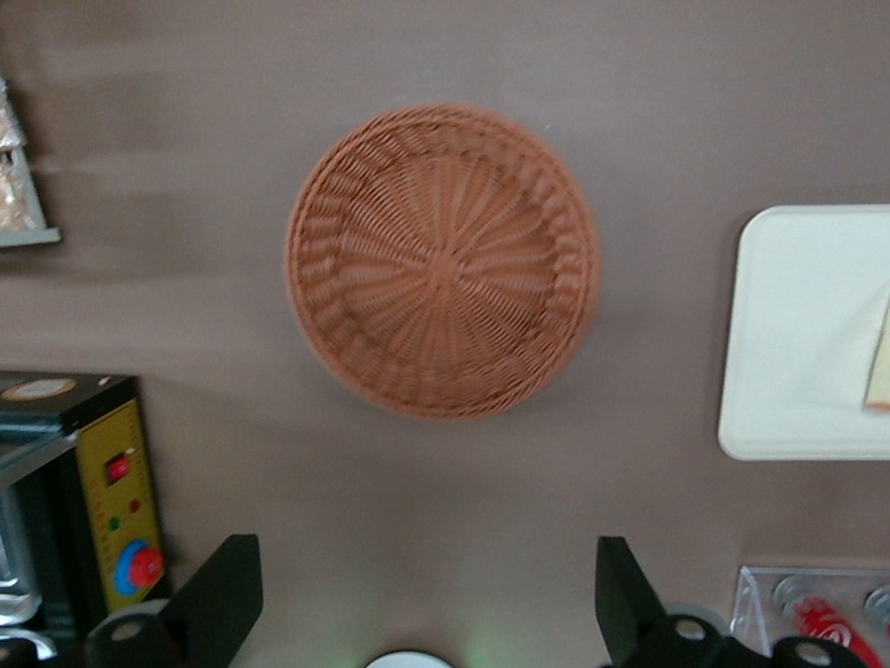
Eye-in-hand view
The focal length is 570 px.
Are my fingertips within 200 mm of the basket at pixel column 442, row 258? No
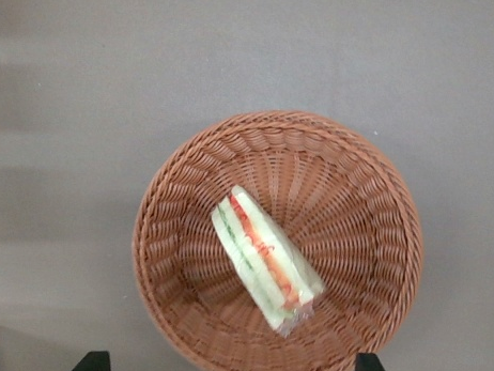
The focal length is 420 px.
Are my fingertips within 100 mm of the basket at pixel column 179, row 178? No
